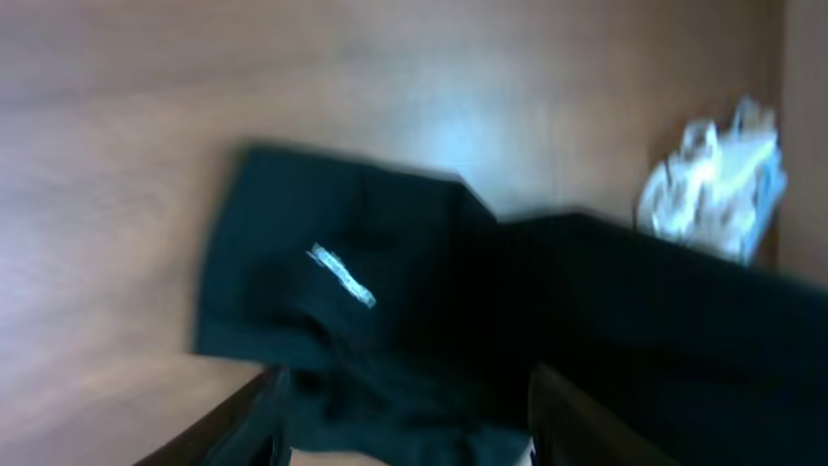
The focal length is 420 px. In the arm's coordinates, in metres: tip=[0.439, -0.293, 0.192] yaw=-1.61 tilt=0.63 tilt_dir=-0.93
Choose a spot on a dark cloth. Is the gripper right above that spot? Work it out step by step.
Dark cloth: pixel (714, 355)
Spot straight below the gripper: (262, 264)
Offset right in the image: about 0.199 m
Offset up in the image: about -0.038 m
Image right, in the arm's axes = (cos(yaw), sin(yaw)) = (cos(-1.61), sin(-1.61)) = (-0.039, -0.999)
Image up, in the arm's axes = (-sin(yaw), cos(yaw)) = (0.999, -0.039)
Move = offset right * image right + offset up * image up = 0.199 * (-0.039, -0.999) + (-0.038) * (0.999, -0.039) = (-0.046, -0.197) m
Target = tip + move = (0.439, -0.293) + (-0.046, -0.197) = (0.393, -0.490) m
Length of the move = sqrt((-0.046)^2 + (-0.197)^2) = 0.202 m
Lined up (within 0.02 m)? 0.202 >= 0.02, so no
